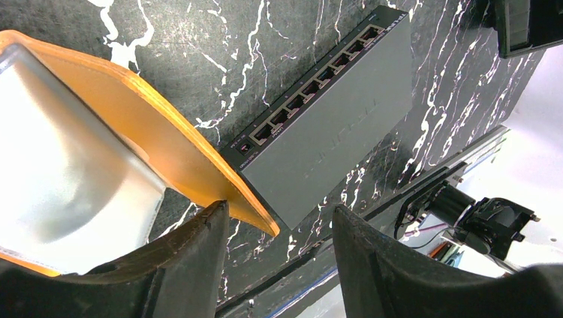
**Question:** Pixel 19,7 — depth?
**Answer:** approx. 4.6 inches

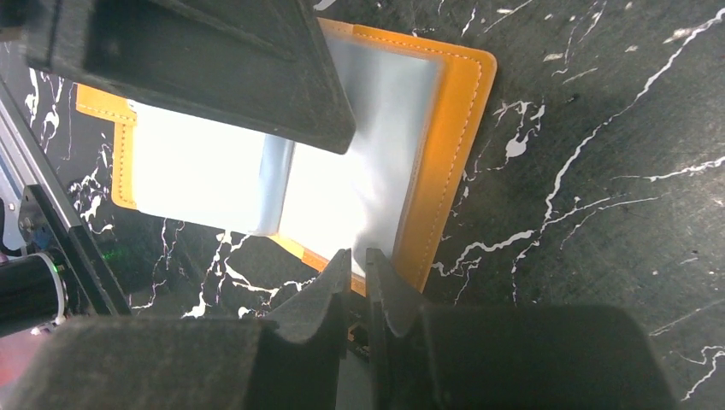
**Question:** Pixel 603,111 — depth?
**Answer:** approx. 4.2 inches

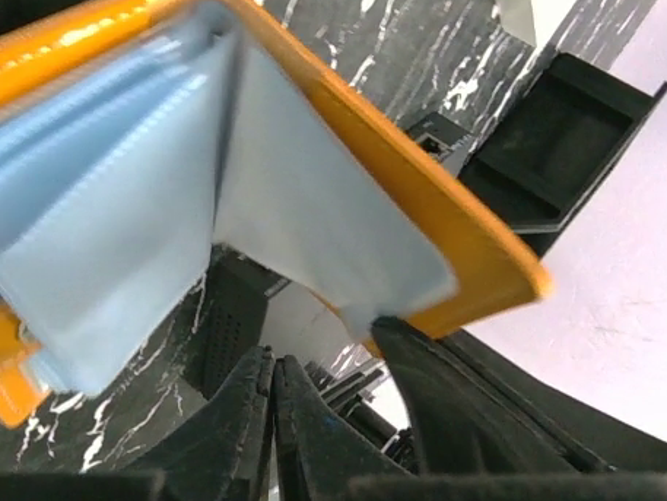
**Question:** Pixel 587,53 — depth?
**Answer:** approx. 23.3 inches

